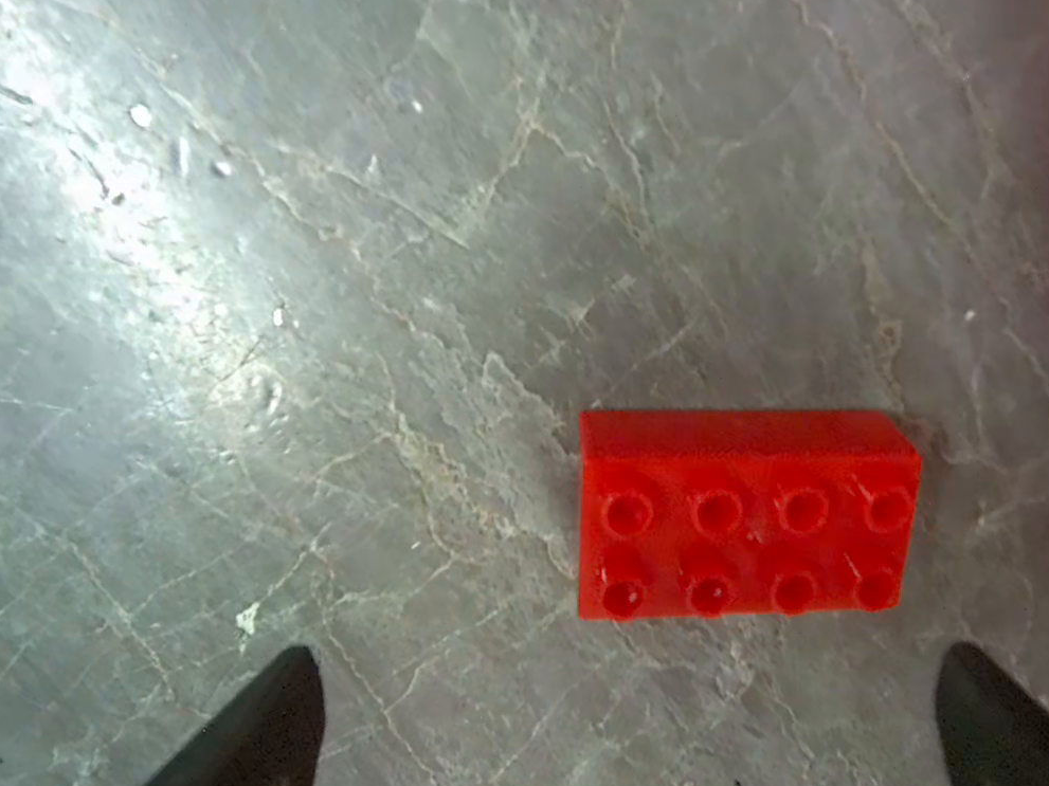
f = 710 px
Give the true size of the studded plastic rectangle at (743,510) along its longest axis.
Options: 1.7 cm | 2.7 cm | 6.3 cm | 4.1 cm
6.3 cm
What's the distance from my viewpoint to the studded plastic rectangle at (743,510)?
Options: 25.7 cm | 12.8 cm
12.8 cm
